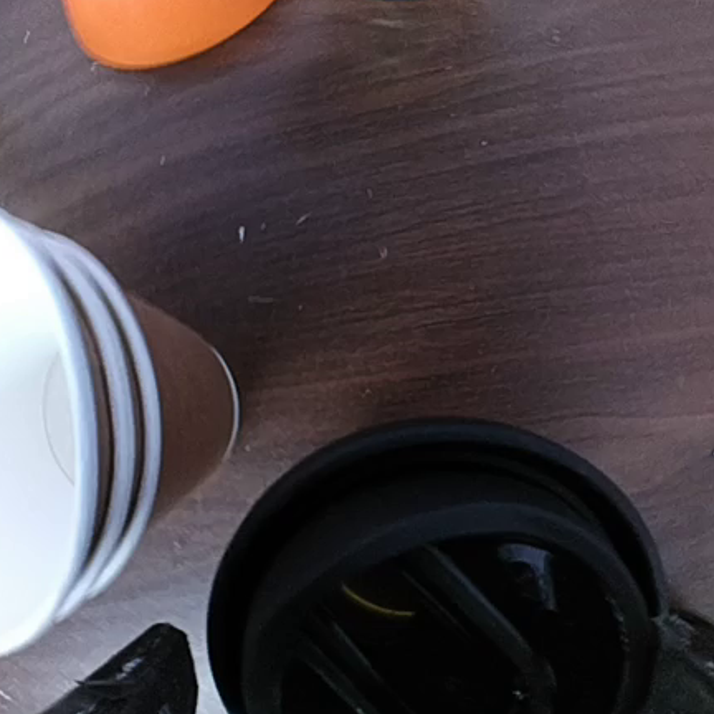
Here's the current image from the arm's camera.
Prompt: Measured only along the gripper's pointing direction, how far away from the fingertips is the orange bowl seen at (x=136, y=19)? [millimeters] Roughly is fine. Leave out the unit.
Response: 156

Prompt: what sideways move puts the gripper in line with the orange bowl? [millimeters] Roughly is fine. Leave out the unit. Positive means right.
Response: -111

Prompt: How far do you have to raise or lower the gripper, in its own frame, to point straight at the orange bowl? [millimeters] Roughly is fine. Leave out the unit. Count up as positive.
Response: 143

